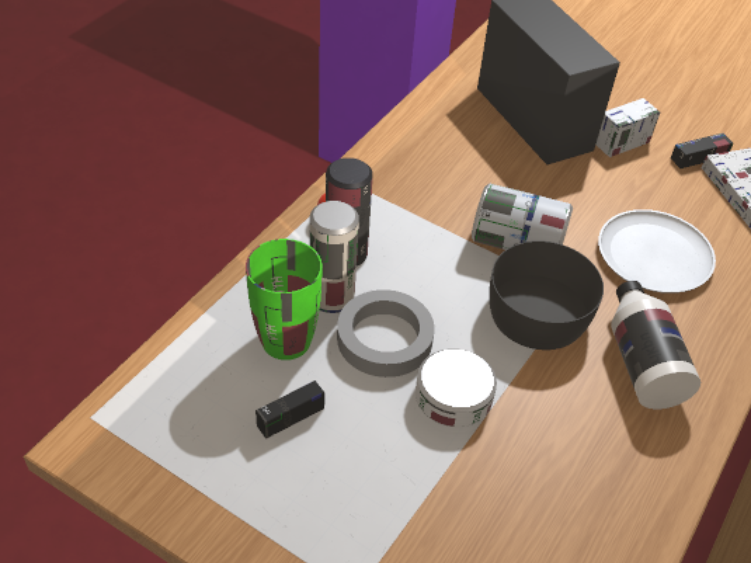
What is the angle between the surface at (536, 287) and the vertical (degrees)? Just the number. 90
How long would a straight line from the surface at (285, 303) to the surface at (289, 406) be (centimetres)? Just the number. 10.6
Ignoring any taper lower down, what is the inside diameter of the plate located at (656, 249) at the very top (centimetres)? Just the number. 14.0
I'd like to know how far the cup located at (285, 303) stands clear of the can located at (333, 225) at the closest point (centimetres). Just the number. 1.8
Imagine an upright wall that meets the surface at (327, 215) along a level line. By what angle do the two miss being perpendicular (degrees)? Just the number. 0
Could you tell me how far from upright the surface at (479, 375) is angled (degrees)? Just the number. 90
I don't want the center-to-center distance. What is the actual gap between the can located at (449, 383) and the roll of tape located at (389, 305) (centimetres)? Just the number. 1.1
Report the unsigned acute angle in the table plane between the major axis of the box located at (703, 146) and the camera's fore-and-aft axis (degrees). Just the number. 64
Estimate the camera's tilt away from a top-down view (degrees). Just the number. 43
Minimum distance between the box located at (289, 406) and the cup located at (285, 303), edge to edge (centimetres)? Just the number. 5.0
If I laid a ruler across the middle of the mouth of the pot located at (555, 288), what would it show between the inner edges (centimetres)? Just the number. 12.5
